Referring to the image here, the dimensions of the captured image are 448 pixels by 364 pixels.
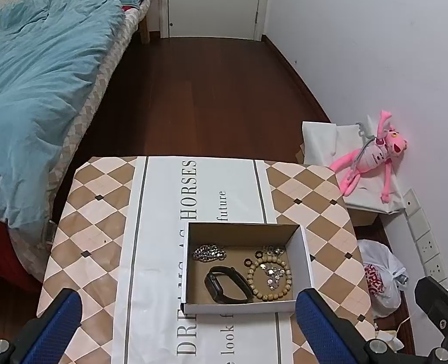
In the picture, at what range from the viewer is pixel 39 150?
41.5cm

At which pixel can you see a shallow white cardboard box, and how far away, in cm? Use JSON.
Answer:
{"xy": [304, 253], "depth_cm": 36.4}

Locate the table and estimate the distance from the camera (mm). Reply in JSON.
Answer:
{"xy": [99, 222], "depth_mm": 426}

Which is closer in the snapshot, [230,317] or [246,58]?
[230,317]

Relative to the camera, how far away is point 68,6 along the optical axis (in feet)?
3.498

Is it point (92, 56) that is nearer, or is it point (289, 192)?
point (289, 192)

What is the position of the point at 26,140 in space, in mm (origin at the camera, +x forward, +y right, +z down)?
(386, -356, -89)

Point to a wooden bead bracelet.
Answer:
[271, 279]

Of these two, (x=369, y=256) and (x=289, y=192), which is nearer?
(x=289, y=192)

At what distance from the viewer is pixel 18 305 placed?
632 mm

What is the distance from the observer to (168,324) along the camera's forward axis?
33.5 centimetres

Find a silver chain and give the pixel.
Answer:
[209,253]

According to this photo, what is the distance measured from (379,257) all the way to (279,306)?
66.5 centimetres

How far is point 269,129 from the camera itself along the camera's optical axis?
54.47 inches

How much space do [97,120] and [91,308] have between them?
3.944 feet

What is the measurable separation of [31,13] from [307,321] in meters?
1.982

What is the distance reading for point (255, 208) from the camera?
48.7cm

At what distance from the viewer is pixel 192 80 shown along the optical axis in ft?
5.366

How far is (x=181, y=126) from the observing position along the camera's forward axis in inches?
51.55

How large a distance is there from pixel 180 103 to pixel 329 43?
3.046 feet

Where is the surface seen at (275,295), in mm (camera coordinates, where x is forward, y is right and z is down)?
(377, 83, 171)

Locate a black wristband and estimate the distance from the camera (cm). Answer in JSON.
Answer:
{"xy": [227, 291], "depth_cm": 37.8}
